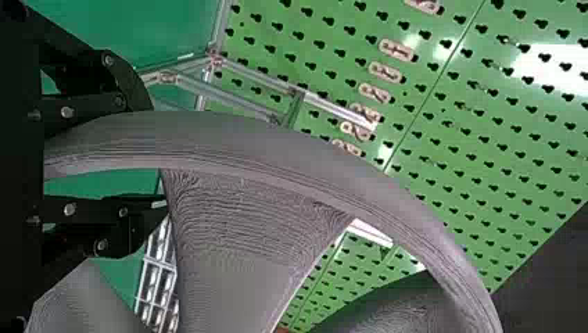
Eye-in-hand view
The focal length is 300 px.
1. Straight-line distance, the metal stand at [236, 104] to the spot at [548, 88] (inches)?
26.6 in.
2. Straight-line distance, the spot at [458, 90] to the spot at [423, 79] (inches)?
3.3 in.
3. Straight-line distance, the spot at [533, 296] to the spot at [505, 60] (inches)?
33.3 in.
